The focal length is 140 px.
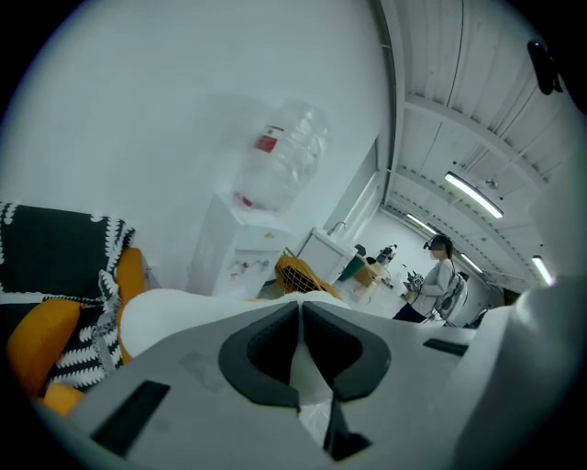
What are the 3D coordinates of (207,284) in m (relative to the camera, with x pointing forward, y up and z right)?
(0.499, -0.202, -0.372)

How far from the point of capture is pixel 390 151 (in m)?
2.030

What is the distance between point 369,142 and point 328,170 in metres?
0.792

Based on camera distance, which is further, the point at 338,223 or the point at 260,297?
the point at 338,223

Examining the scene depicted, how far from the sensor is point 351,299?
2251 millimetres

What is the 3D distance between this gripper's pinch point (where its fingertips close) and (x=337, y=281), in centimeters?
285.9

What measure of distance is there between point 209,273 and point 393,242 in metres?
5.911

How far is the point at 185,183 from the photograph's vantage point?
418 millimetres

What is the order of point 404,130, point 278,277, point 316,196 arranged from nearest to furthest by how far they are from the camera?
point 278,277 < point 316,196 < point 404,130

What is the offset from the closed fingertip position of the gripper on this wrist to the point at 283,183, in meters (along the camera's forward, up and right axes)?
(0.383, 0.248, -0.058)

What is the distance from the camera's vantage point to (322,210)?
4.545 ft

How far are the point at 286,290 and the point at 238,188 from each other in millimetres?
603

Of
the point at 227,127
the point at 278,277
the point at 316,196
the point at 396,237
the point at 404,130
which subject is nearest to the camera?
the point at 227,127

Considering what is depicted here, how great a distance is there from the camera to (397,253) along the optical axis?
15.333ft

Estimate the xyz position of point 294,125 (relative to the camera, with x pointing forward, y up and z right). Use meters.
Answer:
(0.412, 0.389, -0.009)

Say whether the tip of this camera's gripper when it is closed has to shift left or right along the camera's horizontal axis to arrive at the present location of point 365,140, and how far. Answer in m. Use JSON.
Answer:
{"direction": "right", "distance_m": 0.710}

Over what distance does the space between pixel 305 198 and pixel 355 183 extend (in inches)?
60.08

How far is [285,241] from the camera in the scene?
2.023ft

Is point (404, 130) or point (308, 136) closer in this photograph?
point (308, 136)

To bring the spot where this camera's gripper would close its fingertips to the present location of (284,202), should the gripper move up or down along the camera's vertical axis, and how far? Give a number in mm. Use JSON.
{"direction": "up", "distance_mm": 189}

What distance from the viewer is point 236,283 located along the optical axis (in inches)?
22.53

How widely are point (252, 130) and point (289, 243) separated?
0.953 m

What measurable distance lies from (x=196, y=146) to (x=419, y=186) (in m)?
4.176

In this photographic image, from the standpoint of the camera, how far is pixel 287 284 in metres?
0.767

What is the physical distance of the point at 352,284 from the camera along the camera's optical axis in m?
2.996

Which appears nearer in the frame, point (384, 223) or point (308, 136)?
point (308, 136)

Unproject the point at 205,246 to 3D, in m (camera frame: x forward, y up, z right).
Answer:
(0.530, -0.047, -0.393)
